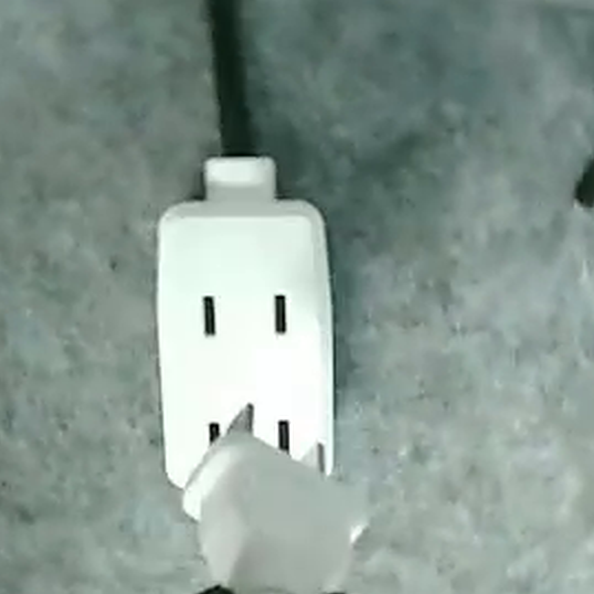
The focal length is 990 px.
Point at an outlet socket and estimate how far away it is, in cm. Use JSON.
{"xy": [246, 310], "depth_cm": 16.4}
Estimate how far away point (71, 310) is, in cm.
17.9
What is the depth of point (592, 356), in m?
0.193
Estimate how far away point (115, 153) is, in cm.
17.2
